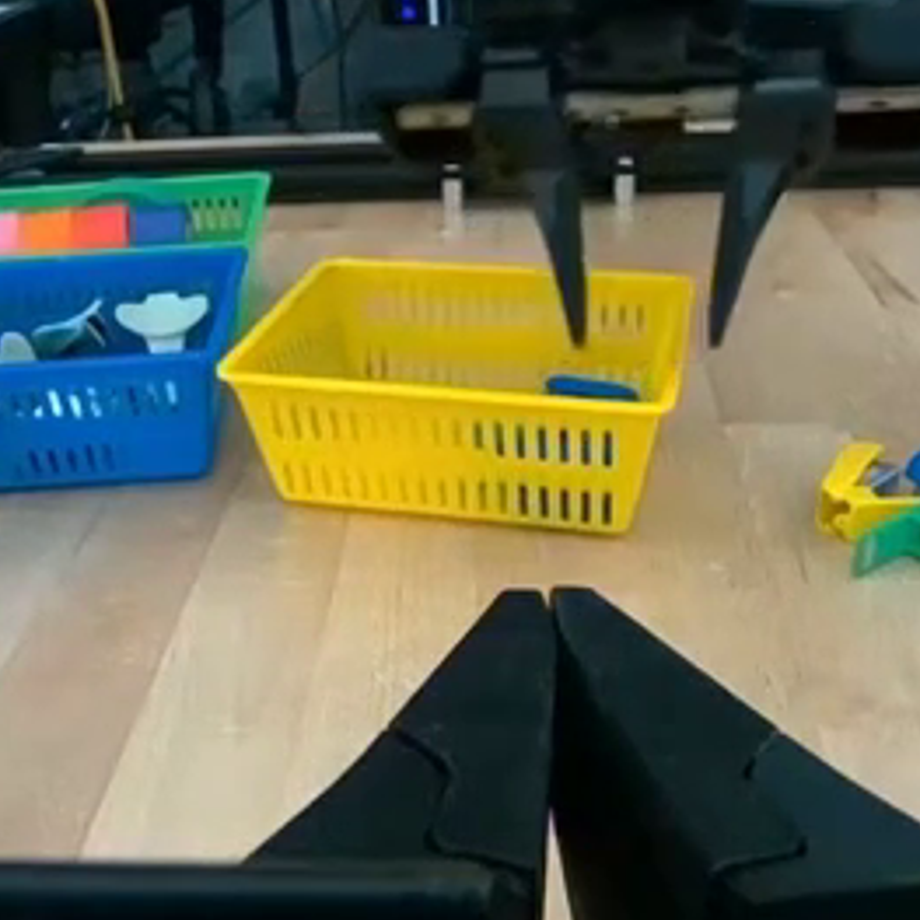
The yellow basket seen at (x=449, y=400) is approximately fifteen centimetres in width.
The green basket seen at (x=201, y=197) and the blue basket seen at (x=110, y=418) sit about twenty-one centimetres from each other.
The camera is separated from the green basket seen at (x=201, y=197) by fifty-nine centimetres.
